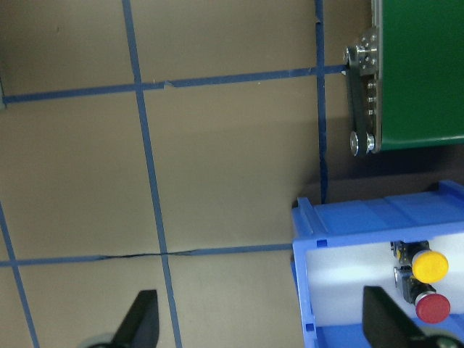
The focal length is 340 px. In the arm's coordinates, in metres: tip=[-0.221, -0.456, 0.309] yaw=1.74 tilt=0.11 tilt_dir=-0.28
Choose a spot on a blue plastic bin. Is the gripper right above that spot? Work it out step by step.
Blue plastic bin: at (425, 215)
Spot straight below the gripper: (253, 173)
Error right in the picture ≈ 0.192 m
Error up in the picture ≈ -0.030 m
Picture right, in the arm's axes = (cos(yaw), sin(yaw)) = (cos(1.74), sin(1.74)) = (-0.168, 0.986)
Picture up, in the arm's axes = (-sin(yaw), cos(yaw)) = (-0.986, -0.168)
Move = error right · picture right + error up · picture up = 0.192 · (-0.168, 0.986) + (-0.030) · (-0.986, -0.168) = (-0.003, 0.194) m
Goal = tip + move = (-0.221, -0.456) + (-0.003, 0.194) = (-0.224, -0.262) m
Distance to move = √((-0.003)² + 0.194²) = 0.194 m
Lined up (within 0.02 m)? 0.194 ≥ 0.02, so no
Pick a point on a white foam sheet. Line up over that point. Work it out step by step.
White foam sheet: at (338, 271)
Spot straight below the gripper: (253, 173)
Error right in the picture ≈ 0.118 m
Error up in the picture ≈ -0.134 m
Picture right, in the arm's axes = (cos(yaw), sin(yaw)) = (cos(1.74), sin(1.74)) = (-0.168, 0.986)
Picture up, in the arm's axes = (-sin(yaw), cos(yaw)) = (-0.986, -0.168)
Move = error right · picture right + error up · picture up = 0.118 · (-0.168, 0.986) + (-0.134) · (-0.986, -0.168) = (0.112, 0.139) m
Goal = tip + move = (-0.221, -0.456) + (0.112, 0.139) = (-0.109, -0.317) m
Distance to move = √(0.112² + 0.139²) = 0.179 m
Lined up before moving (within 0.02 m)? 0.179 ≥ 0.02, so no
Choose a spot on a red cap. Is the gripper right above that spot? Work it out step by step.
Red cap: at (432, 307)
Spot straight below the gripper: (253, 173)
Error right in the picture ≈ 0.203 m
Error up in the picture ≈ -0.136 m
Picture right, in the arm's axes = (cos(yaw), sin(yaw)) = (cos(1.74), sin(1.74)) = (-0.168, 0.986)
Picture up, in the arm's axes = (-sin(yaw), cos(yaw)) = (-0.986, -0.168)
Move = error right · picture right + error up · picture up = 0.203 · (-0.168, 0.986) + (-0.136) · (-0.986, -0.168) = (0.100, 0.223) m
Goal = tip + move = (-0.221, -0.456) + (0.100, 0.223) = (-0.121, -0.233) m
Distance to move = √(0.100² + 0.223²) = 0.244 m
Lined up (within 0.02 m)? 0.244 ≥ 0.02, so no
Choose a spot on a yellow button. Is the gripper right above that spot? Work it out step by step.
Yellow button: at (431, 266)
Spot straight below the gripper: (253, 173)
Error right in the picture ≈ 0.196 m
Error up in the picture ≈ -0.084 m
Picture right, in the arm's axes = (cos(yaw), sin(yaw)) = (cos(1.74), sin(1.74)) = (-0.168, 0.986)
Picture up, in the arm's axes = (-sin(yaw), cos(yaw)) = (-0.986, -0.168)
Move = error right · picture right + error up · picture up = 0.196 · (-0.168, 0.986) + (-0.084) · (-0.986, -0.168) = (0.050, 0.207) m
Goal = tip + move = (-0.221, -0.456) + (0.050, 0.207) = (-0.171, -0.249) m
Distance to move = √(0.050² + 0.207²) = 0.213 m
Lined up (within 0.02 m)? 0.213 ≥ 0.02, so no
